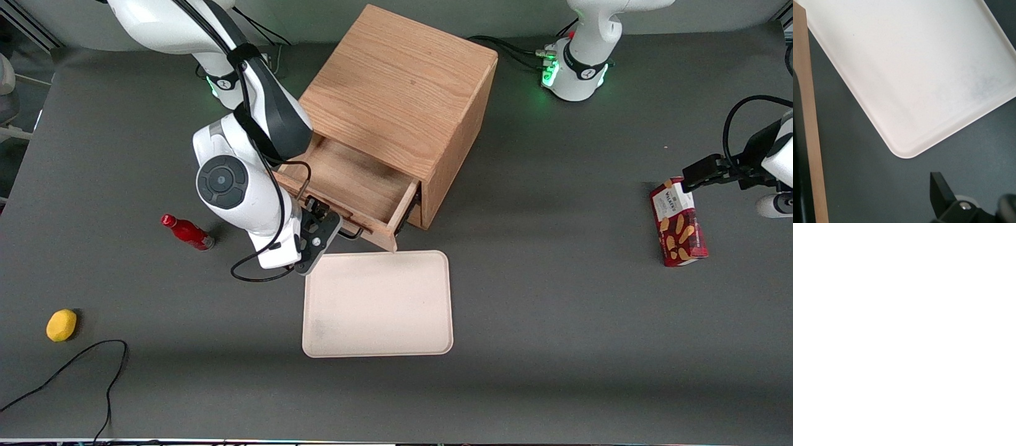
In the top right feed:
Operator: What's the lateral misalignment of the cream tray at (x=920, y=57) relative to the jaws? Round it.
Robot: The side-to-side move that centers the gripper on the cream tray at (x=920, y=57) is 8 centimetres to the right.
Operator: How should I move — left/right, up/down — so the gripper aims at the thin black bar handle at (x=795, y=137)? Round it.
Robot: You point straight at the thin black bar handle at (x=795, y=137) after moving 4 centimetres to the left and 4 centimetres up.
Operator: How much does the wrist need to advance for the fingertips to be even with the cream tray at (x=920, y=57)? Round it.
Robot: For the fingertips to be even with the cream tray at (x=920, y=57), the arm must advance 22 centimetres.
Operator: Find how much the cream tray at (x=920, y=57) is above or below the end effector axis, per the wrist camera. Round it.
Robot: For the arm to point straight at the cream tray at (x=920, y=57), its up/down shift in the gripper's own frame is 11 centimetres up.
